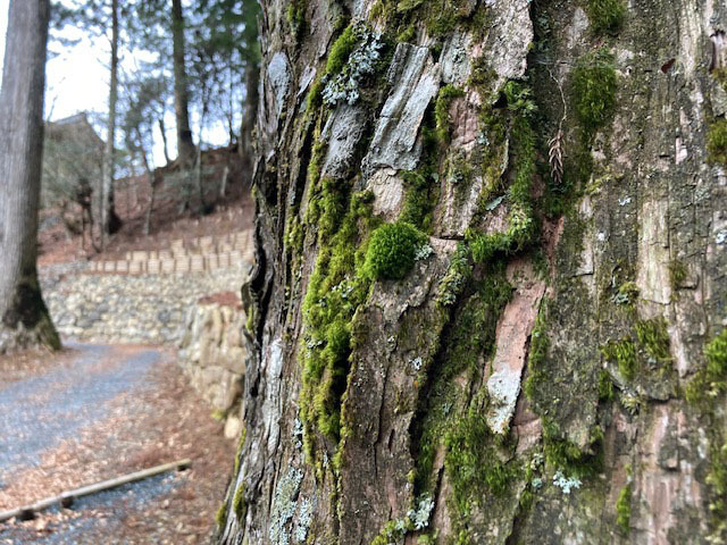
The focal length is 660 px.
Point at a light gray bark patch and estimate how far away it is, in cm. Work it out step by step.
Position in the image: (403, 110)
Edge pixels: (387, 166), (422, 48)
Apparent size = √((422 - 387)² + (166 - 48)²) = 123 px
Physical size ≈ 7.8 cm
Distance from the camera = focal length · physical size / apparent size = 660 · 7.8 / 123 = 41.9 cm
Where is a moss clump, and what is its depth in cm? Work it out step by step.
Position in the image: (333, 315)
Edge pixels: (308, 449), (353, 194)
Apparent size = √((353 - 308)² + (449 - 194)²) = 259 px
Physical size ≈ 16.4 cm
Distance from the camera = focal length · physical size / apparent size = 660 · 16.4 / 259 = 41.8 cm
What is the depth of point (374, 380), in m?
0.404
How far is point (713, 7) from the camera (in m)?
0.380
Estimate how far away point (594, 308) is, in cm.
38.5
